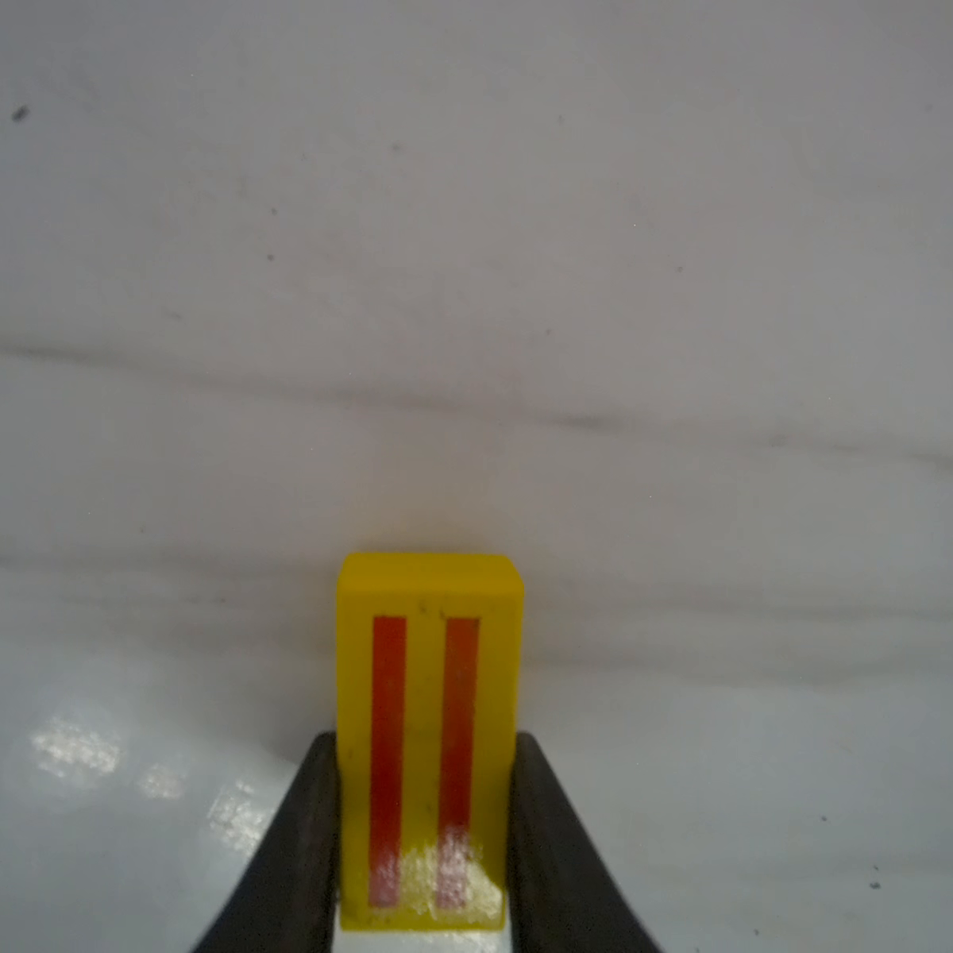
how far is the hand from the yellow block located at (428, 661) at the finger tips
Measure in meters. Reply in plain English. Right now, the yellow block located at (428, 661) is 0.029 m from the gripper tips.
